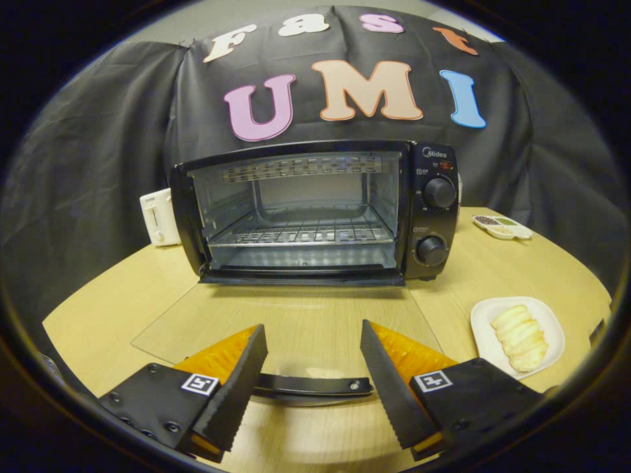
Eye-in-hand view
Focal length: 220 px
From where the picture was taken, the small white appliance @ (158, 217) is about 17.6 inches away.
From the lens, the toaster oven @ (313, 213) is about 18.0 inches away.
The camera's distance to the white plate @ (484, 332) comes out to 6.1 inches.
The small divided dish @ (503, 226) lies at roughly 15.9 inches from the camera.
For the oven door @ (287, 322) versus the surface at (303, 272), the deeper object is the surface at (303, 272).
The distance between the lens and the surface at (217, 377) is 2.7 inches.
